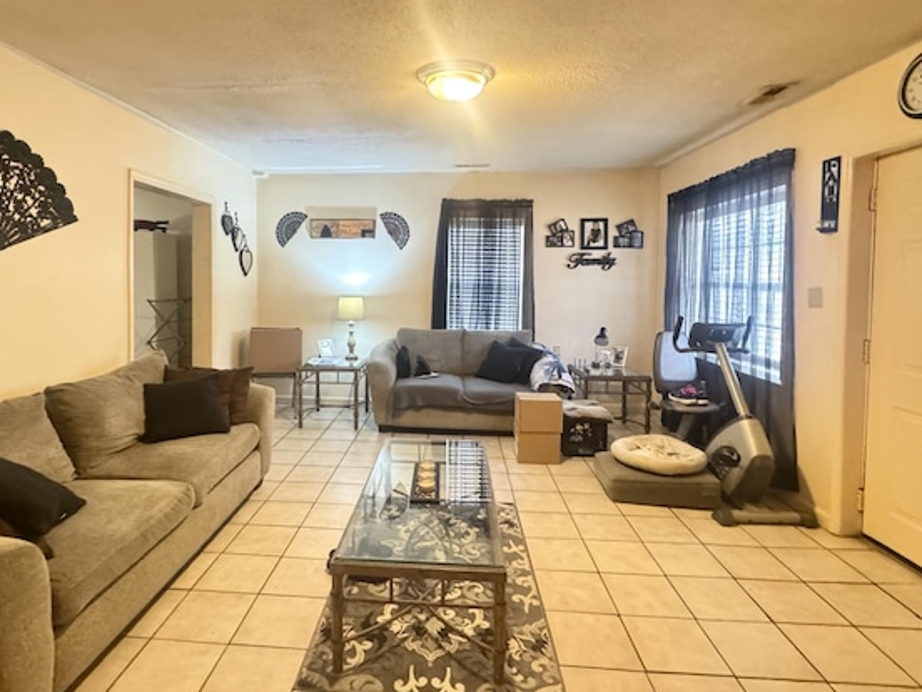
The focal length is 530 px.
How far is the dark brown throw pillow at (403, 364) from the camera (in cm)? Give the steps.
Endpoints: (402, 345), (404, 378)
True span ~ 31.2 cm
Span in pixels = sqrt((404 - 402)**2 + (378 - 345)**2) = 33 px
Distance from the camera = focal length * true span / span in pixels = 530 * 31.2 / 33 = 501.1 cm
